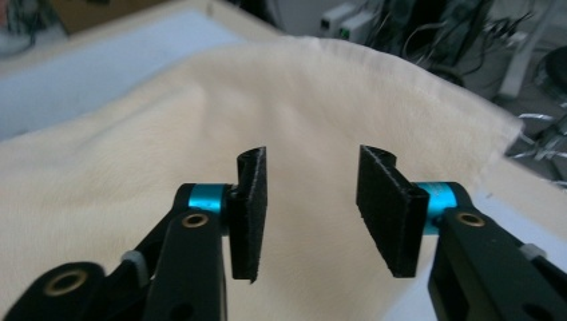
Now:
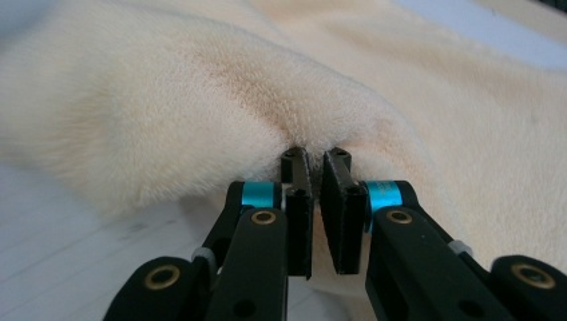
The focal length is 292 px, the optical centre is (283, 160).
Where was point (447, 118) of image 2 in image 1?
[291, 184]
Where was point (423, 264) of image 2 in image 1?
on the gripper
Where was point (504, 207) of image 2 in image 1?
[318, 245]
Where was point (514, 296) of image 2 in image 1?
on the gripper
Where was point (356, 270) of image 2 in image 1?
on the gripper
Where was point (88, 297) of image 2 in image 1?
out of view
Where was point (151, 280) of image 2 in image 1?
on the gripper
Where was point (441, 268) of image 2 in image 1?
on the gripper
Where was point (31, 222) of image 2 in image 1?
out of view
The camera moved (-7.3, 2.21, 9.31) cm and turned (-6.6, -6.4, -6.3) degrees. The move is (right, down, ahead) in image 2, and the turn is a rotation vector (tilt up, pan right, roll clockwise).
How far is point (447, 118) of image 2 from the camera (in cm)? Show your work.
Same point in image 1: (291, 184)
Lens distortion: small
Corrected for the turn = (291, 184) rotated by (6.6, 6.4, 6.3) degrees = (323, 153)
Shift in x = 323 - 447 = -124 px
Pixels from centre = 323 - 283 = 40 px
Depth = (focal length × move right - pixels from centre × move ahead) / shift = (292 × (-7.3) - 40 × 9.31) / (-124) = (-2131.6 - 372.4) / (-124) = -2504 / (-124) = 20.2 cm
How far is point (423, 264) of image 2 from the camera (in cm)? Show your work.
Same point in image 1: it moves with the camera, so can't triangulate
Estimated depth ≈ 5.6 cm
